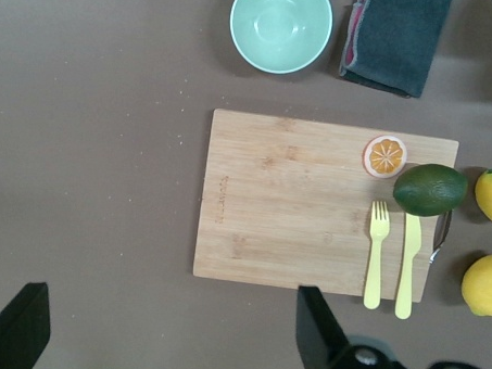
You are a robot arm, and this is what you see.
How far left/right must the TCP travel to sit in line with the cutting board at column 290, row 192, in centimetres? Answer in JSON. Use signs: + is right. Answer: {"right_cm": 13.1}
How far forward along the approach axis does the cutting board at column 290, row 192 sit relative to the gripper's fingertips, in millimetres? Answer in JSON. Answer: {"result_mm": 400}
